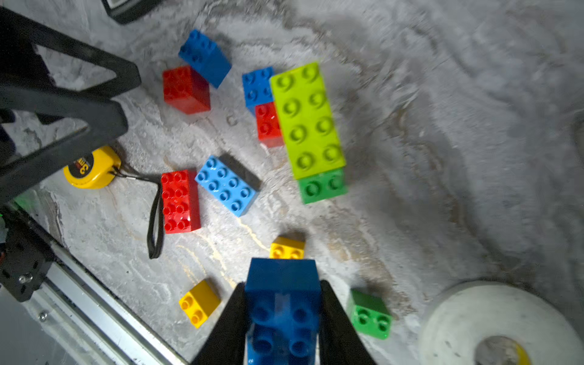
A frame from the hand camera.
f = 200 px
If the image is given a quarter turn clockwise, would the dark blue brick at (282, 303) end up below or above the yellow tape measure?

below

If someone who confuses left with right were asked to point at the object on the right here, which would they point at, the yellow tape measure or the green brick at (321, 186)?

the yellow tape measure

